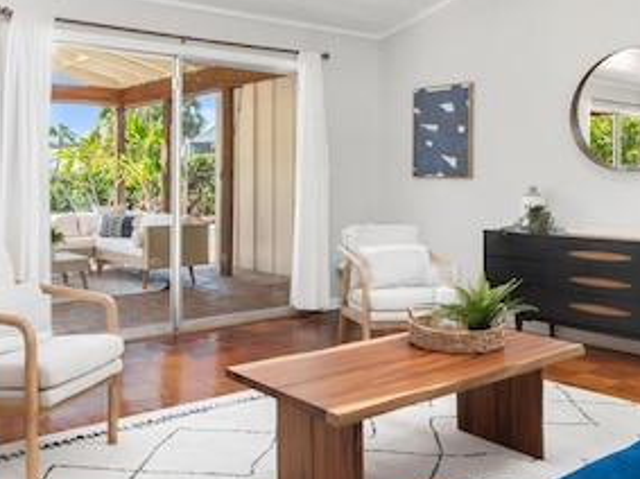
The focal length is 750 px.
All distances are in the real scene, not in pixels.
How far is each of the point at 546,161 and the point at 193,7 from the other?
9.06 ft

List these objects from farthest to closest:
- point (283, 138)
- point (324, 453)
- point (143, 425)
point (283, 138) → point (143, 425) → point (324, 453)

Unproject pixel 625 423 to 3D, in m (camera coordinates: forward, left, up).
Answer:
(3.60, -1.42, -0.84)

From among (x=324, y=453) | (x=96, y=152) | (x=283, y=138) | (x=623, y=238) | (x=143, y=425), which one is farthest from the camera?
(x=283, y=138)

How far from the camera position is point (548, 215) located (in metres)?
5.03

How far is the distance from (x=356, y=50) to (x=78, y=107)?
7.94 ft

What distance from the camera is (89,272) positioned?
541cm

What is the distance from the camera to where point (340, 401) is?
98.7 inches

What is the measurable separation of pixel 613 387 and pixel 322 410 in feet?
7.88

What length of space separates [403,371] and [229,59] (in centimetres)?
347

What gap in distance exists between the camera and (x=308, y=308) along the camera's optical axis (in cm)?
613

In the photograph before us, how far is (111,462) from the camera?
3.14 m

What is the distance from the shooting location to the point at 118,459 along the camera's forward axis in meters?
3.17

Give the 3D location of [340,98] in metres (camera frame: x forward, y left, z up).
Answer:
(6.21, -0.17, 1.20)

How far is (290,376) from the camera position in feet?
9.19

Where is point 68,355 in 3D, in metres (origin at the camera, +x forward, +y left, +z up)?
(3.04, 0.99, -0.45)

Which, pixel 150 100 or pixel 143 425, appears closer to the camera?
pixel 143 425

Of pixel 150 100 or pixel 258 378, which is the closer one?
pixel 258 378

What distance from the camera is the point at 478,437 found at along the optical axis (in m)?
3.39

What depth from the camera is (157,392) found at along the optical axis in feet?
13.5

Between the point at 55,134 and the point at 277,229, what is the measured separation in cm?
208

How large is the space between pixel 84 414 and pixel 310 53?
3.33 metres

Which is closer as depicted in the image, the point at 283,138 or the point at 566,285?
the point at 566,285
